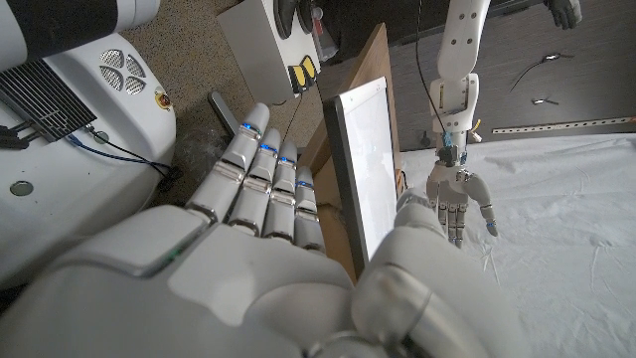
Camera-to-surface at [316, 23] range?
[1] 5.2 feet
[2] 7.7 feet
1
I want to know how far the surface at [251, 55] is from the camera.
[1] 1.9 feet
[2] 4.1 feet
2
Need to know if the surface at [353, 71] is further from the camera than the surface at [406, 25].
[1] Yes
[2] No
2
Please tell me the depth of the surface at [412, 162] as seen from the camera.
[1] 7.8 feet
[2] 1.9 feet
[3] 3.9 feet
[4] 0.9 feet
3
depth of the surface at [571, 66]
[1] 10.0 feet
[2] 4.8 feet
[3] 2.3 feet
2
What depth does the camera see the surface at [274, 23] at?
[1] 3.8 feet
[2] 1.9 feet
1
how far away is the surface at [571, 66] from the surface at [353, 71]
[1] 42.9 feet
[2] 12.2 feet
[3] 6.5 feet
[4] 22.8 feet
3
